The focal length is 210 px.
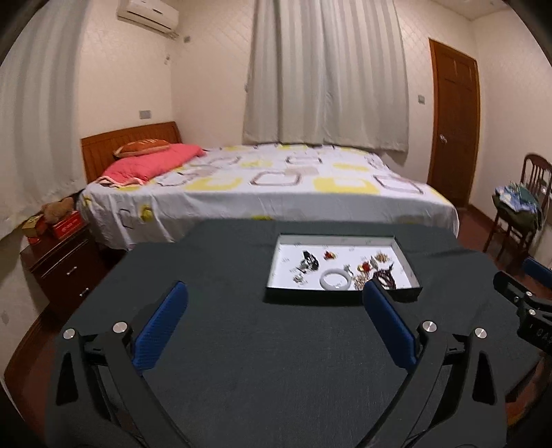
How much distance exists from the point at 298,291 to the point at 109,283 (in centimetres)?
49.2

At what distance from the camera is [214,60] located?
1.730 m

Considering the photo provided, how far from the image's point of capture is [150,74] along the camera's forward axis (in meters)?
1.505

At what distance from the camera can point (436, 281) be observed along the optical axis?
396 millimetres

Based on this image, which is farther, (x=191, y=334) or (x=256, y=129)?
(x=256, y=129)

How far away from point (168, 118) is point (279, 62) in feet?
4.465

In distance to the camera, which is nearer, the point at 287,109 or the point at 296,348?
the point at 296,348

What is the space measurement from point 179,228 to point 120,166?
0.789 m

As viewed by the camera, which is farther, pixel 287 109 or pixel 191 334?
pixel 287 109

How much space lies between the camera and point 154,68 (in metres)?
1.518

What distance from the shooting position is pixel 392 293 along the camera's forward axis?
36.1 cm

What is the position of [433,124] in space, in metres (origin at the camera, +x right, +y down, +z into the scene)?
(1.750, -1.088, 1.685)

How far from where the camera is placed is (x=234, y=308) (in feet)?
1.271

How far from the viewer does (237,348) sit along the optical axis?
1.008 ft

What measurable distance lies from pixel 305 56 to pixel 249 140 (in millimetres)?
1050

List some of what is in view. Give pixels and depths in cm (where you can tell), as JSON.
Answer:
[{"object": "dark beaded string", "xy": [388, 276]}, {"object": "wooden nightstand", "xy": [66, 265]}, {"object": "pale bangle", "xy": [336, 279]}, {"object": "patterned sheet", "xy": [269, 185], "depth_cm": 86.5}, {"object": "dark cloth-covered table", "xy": [262, 345], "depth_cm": 31.4}]

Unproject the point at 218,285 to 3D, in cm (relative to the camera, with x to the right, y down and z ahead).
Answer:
(-12.7, 13.8, 44.7)

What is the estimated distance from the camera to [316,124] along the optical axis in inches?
72.59
